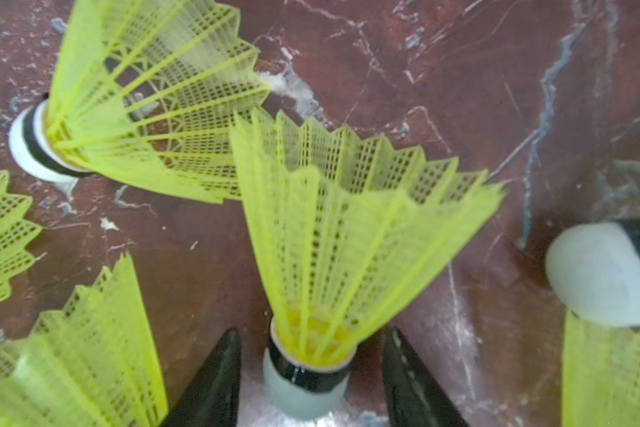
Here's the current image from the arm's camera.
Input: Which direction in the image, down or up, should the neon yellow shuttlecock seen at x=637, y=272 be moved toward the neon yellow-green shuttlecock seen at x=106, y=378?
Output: down
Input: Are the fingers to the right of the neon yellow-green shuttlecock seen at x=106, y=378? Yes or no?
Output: yes
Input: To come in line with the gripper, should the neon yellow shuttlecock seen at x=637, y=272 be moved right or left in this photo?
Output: left
